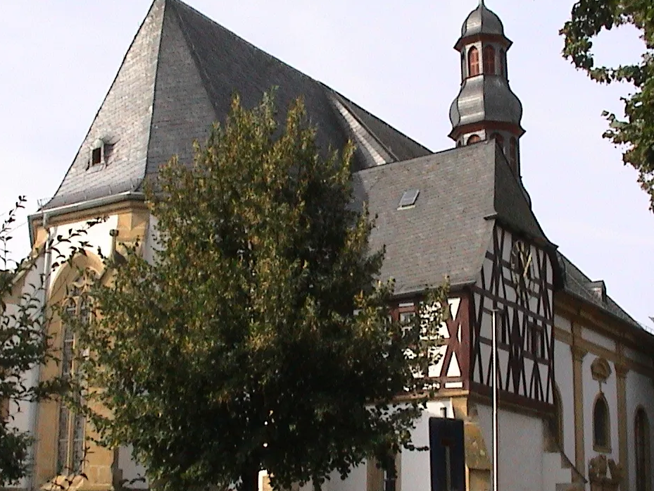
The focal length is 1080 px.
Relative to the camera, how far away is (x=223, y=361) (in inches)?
536

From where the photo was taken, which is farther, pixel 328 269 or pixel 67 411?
pixel 67 411

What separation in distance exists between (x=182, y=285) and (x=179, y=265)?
1.26 ft

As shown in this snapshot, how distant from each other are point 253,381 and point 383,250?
2.92 metres

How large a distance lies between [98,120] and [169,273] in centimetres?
1139

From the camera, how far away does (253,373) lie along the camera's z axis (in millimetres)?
13642

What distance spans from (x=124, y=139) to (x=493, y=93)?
59.6 ft

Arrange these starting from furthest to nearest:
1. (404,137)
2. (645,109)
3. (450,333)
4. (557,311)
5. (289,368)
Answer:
(404,137), (557,311), (450,333), (289,368), (645,109)

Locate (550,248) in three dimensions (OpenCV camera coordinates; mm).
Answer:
(5161, 65, 24795)

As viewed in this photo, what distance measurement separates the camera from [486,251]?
21.7 metres

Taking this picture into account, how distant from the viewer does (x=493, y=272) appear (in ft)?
71.9

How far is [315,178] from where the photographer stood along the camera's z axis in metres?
14.8

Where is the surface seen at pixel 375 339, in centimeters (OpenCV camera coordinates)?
(63, 122, 1392)

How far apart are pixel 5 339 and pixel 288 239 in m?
4.39

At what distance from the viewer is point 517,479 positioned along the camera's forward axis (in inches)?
844

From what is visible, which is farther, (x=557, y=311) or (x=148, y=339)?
(x=557, y=311)

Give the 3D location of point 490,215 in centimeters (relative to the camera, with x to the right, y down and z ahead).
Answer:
(339, -63, 2236)

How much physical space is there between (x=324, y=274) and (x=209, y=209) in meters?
1.80

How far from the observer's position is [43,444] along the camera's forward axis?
2223cm

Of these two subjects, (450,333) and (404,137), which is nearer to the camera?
(450,333)

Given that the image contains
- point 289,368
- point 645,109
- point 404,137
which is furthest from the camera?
point 404,137

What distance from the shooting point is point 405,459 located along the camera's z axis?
68.4ft

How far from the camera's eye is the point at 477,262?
21.4m
